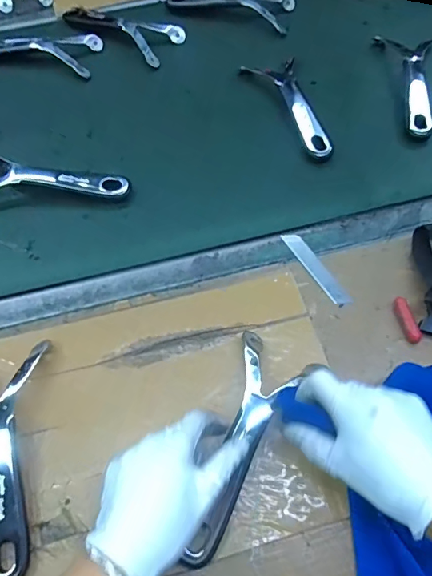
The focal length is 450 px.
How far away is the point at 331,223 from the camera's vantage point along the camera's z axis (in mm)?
517

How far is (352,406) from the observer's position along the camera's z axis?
1.074 feet

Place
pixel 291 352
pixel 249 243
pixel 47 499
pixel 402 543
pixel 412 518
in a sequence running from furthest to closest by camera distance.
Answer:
pixel 249 243 > pixel 291 352 > pixel 47 499 > pixel 402 543 > pixel 412 518

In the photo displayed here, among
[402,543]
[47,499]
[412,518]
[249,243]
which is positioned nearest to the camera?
[412,518]

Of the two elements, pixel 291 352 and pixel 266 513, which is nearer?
pixel 266 513

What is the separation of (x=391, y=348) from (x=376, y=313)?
3.9 centimetres

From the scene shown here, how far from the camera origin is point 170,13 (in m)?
0.70

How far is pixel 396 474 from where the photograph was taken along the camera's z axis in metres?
0.30

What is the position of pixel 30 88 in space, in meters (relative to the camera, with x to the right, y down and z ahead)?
(-0.263, -0.283, 0.636)

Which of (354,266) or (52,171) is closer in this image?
(354,266)

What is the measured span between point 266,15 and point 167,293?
19.40 inches

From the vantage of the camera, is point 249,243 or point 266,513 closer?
point 266,513

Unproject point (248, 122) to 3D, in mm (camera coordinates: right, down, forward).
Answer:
(43, -218, 590)

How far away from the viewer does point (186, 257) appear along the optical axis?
19.82 inches

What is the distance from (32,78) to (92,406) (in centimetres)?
48.8

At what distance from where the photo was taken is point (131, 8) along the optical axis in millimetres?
725

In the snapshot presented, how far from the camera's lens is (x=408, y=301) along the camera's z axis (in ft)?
1.53

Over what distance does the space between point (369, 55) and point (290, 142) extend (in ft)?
0.73

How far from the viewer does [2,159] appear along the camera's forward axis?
561mm

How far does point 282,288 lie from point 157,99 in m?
0.34

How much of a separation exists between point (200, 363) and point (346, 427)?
0.542 feet

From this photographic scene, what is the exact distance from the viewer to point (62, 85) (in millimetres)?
636

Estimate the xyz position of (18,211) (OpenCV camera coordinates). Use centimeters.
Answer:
(-23.7, -9.2, 53.9)
